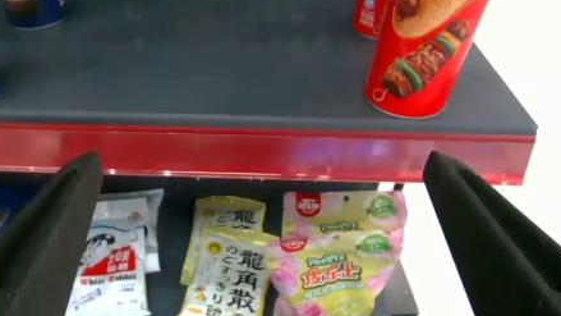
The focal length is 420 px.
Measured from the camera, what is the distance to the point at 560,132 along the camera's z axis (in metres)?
1.934

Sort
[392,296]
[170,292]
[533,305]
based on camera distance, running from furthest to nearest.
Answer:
[392,296] → [170,292] → [533,305]

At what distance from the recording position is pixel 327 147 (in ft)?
1.103

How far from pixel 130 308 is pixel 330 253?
1.063ft

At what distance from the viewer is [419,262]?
1.346 meters

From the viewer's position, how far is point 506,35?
8.018ft

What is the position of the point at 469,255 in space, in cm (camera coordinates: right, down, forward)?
(4.7, 2.5, 11.0)

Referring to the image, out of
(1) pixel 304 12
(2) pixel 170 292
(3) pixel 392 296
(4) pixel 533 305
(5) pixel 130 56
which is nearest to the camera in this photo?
(4) pixel 533 305

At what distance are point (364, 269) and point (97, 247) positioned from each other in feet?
1.386

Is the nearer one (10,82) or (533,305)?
(533,305)

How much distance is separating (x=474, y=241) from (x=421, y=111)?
25.0 centimetres

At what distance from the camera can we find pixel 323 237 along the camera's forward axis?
1.738 feet

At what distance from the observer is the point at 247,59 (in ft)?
1.339

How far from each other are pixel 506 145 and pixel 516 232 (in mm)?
270

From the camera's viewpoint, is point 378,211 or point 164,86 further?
point 378,211

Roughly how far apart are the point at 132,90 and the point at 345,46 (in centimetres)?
21.4

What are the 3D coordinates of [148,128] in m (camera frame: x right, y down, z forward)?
(-0.102, -0.023, 0.324)

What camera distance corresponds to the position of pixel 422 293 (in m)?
1.276

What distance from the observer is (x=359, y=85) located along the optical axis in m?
0.380

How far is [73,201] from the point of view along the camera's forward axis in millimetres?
102

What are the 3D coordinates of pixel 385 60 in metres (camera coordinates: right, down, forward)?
(0.078, -0.072, 0.332)

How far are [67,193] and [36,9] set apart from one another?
0.428 m
